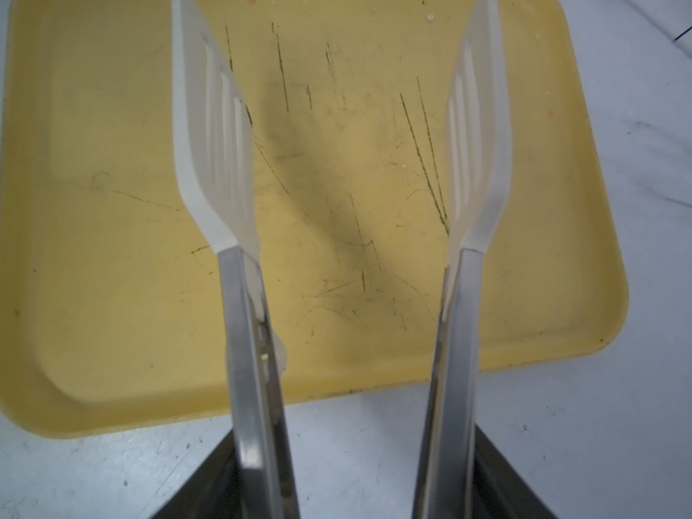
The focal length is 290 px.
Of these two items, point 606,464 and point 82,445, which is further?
point 606,464

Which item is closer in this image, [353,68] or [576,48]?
[353,68]

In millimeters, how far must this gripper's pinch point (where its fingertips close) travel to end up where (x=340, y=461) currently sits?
61

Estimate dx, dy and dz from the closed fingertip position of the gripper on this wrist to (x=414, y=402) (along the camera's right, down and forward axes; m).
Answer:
(0.032, 0.018, 0.053)

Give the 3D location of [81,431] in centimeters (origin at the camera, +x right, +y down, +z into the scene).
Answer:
(-11.3, 6.9, 12.7)

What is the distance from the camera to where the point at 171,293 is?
14.3cm

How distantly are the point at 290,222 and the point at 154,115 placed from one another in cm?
8.8

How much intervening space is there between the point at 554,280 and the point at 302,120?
6.61 inches

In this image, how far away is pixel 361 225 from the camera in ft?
0.52

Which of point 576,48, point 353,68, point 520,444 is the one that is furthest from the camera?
point 576,48

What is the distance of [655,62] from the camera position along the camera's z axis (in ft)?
0.66

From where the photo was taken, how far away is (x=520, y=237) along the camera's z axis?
167 millimetres

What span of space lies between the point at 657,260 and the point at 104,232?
1.032 ft

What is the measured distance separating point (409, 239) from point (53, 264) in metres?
0.17

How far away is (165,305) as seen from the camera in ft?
0.47

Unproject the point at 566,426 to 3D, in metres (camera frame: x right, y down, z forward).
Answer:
(0.121, 0.085, 0.155)

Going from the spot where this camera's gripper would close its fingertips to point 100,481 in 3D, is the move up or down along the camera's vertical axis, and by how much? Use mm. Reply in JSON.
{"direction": "down", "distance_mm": 40}

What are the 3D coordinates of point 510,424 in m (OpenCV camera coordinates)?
(0.088, 0.082, 0.152)

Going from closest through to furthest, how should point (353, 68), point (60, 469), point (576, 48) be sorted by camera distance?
point (60, 469) → point (353, 68) → point (576, 48)

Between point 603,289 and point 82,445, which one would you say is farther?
point 603,289

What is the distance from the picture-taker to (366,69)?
0.568 feet

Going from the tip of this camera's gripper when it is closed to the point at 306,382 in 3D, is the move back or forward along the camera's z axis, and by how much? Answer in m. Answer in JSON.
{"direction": "forward", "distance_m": 0.048}

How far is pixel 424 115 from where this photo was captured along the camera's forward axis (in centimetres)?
17.2

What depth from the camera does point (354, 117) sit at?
0.550ft

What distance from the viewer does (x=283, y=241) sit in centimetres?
15.3

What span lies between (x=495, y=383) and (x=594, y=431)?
0.206 feet

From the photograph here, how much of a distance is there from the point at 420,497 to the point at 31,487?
0.17 m
